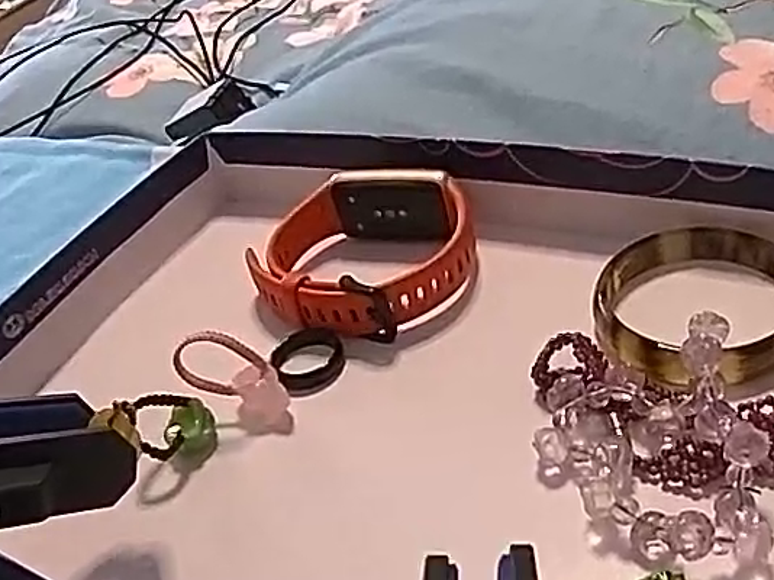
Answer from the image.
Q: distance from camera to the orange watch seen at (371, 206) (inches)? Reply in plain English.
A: Looking through the camera, the orange watch seen at (371, 206) is about 11.4in away.
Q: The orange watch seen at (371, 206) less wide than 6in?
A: yes
